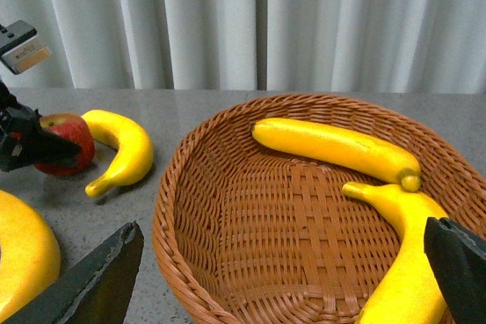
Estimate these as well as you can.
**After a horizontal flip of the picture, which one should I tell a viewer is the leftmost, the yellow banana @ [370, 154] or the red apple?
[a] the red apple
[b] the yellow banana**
[b] the yellow banana

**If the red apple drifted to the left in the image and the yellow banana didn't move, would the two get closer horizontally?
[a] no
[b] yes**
[a] no

